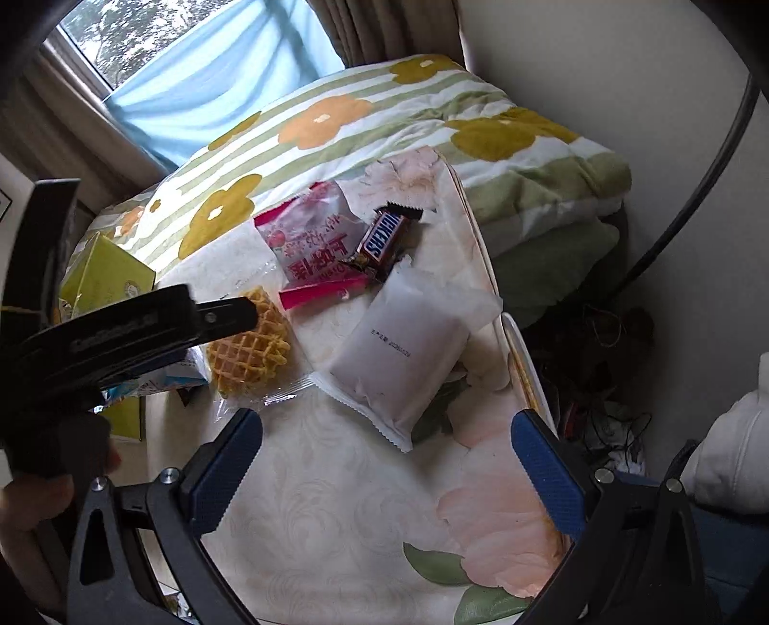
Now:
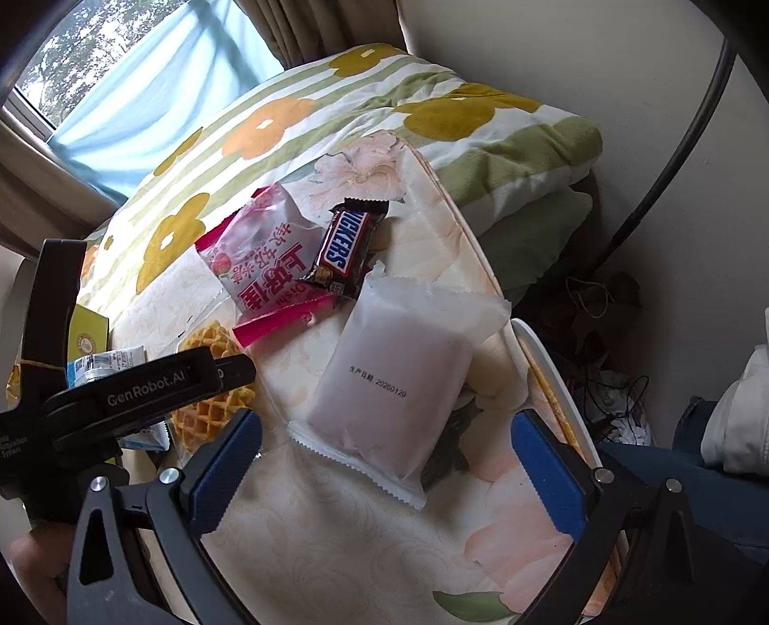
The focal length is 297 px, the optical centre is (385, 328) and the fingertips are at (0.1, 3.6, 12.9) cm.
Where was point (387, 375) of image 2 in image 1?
[398, 339]
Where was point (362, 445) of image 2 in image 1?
[369, 393]
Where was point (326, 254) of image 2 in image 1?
[366, 244]
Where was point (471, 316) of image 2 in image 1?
[470, 305]
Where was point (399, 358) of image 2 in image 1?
[409, 328]
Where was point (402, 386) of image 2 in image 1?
[408, 348]
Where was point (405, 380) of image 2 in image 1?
[411, 344]
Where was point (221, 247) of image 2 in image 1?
[279, 225]
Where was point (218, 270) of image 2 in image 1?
[273, 244]
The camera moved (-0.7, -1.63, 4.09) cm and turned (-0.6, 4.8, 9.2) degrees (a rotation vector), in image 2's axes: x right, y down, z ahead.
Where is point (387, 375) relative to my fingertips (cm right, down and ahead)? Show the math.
In image 1: (398, 339)
Lens distortion: small
With the camera's turn undone = (398, 339) rotated by (0.6, -4.8, -9.2) degrees = (375, 336)
Disparity in y = 336 - 375 = -39 px
Pixels from centre = 336 - 328 = 8 px
Depth = (focal length * move down - pixels from centre * move ahead) / disparity = (297 * (-1.63) - 8 * 4.09) / (-39) = (-484.11 - 32.72) / (-39) = -516.83 / (-39) = 13.3 cm
Right of the camera = (x - centre x) * depth / focal length = (387 - 385) * 13.3 / 297 = 0.1 cm
Down from the camera = (y - centre y) * depth / focal length = (375 - 328) * 13.3 / 297 = 2.1 cm
From the fingertips = (right, down, depth) - fingertips = (0.1, 2.1, 13.3) - (0.1, 3.6, 12.9) = (0.0, -1.5, 0.4) cm
Between the fingers? maybe
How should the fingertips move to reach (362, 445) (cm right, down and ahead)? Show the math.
In image 1: (369, 393)
Lens distortion: too large to triangulate
Depth by eye: about 12.9 cm
Right of the camera: about -1.1 cm
Down from the camera: about 5.4 cm
From the fingertips = (right, down, depth) - fingertips = (-1.1, 5.4, 12.9) - (0.1, 3.6, 12.9) = (-1.2, 1.8, 0.0) cm
Between the fingers? maybe
